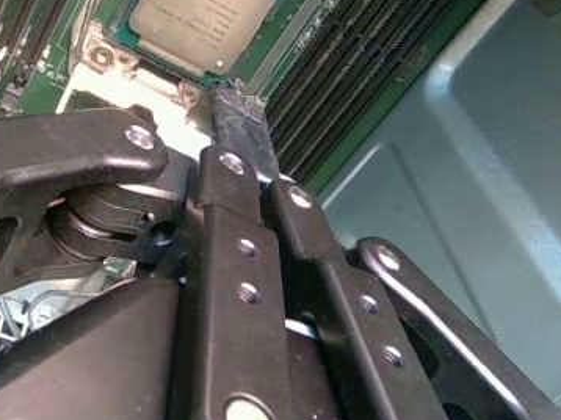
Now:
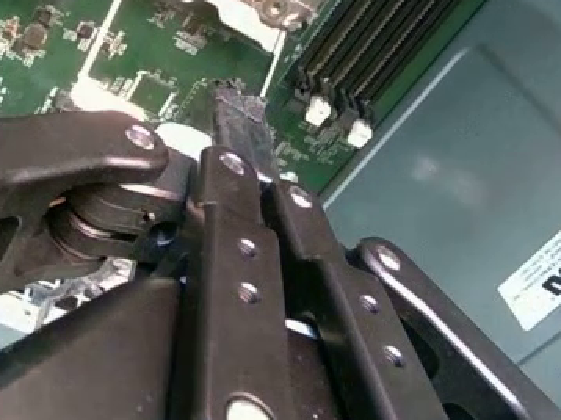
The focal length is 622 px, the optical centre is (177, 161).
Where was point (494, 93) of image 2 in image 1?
[398, 191]
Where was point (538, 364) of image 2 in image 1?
out of view
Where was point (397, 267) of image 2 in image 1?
on the gripper
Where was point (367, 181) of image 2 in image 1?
hidden
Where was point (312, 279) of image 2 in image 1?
on the gripper
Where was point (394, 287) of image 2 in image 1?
on the gripper
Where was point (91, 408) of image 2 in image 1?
on the gripper
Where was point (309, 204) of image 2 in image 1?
on the gripper
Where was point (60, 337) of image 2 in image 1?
on the gripper
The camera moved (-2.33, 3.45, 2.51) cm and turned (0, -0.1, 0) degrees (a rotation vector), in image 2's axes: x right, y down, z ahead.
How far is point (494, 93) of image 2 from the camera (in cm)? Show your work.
In image 1: (398, 191)
Lens distortion: small
With the camera's turn undone = (398, 191) rotated by (0, 0.1, 0) degrees = (399, 191)
Shift in y = 191 - 93 = 98 px
Pixels from centre = 191 - 161 = 30 px
Depth = (focal length · move down - pixels from centre · move ahead) / shift = (622 · 3.45 - 30 · 2.51) / 98 = (2145.9 - 75.3) / 98 = 2070.6 / 98 = 21.1 cm
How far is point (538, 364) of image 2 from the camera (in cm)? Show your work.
In image 1: out of view, so can't triangulate
Estimated depth ≈ 15.1 cm
